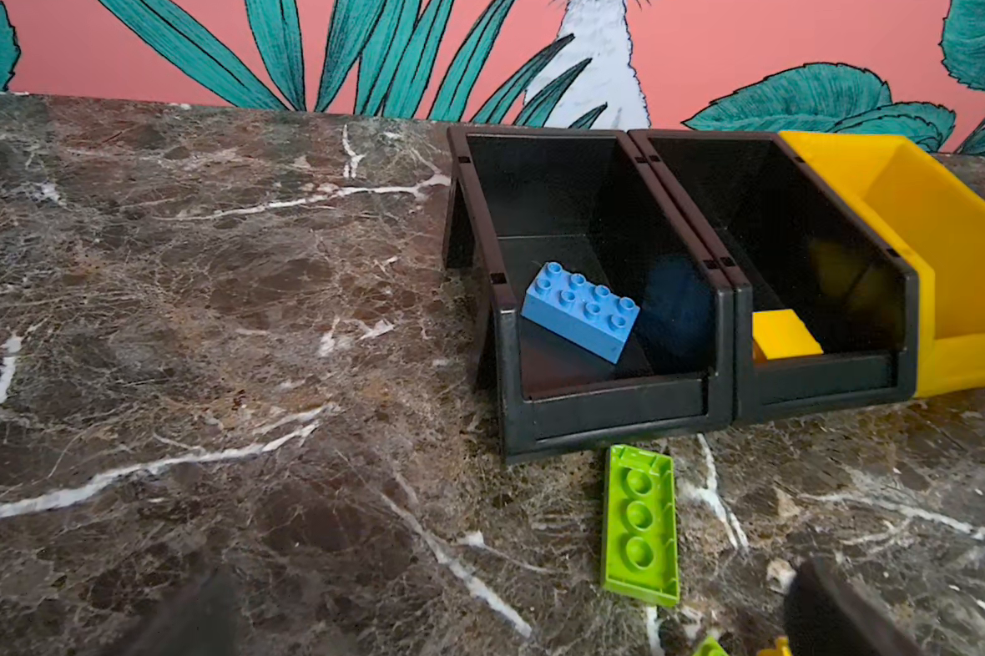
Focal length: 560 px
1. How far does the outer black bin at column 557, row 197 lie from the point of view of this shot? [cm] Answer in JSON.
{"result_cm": 38.6}
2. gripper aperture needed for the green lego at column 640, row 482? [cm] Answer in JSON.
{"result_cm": 3.4}
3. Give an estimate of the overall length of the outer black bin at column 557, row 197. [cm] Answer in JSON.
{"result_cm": 18.1}
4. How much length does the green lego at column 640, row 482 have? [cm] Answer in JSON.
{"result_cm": 6.6}
